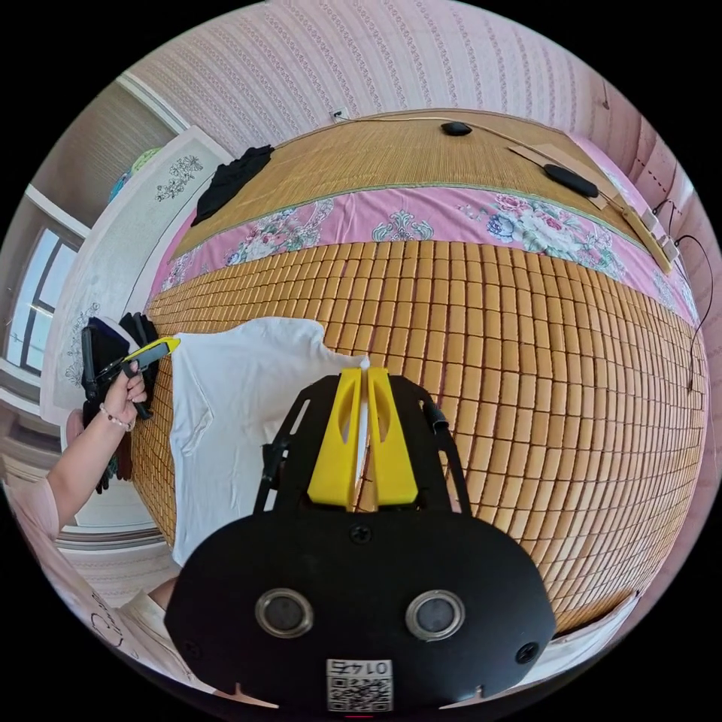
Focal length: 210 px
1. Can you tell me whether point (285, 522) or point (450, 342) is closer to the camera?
point (285, 522)
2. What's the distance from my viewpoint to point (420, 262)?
about 31.9 cm
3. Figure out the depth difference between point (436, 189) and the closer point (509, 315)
about 10.0 cm
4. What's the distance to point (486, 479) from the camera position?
about 21.8 cm
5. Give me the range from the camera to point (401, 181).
about 39.3 cm
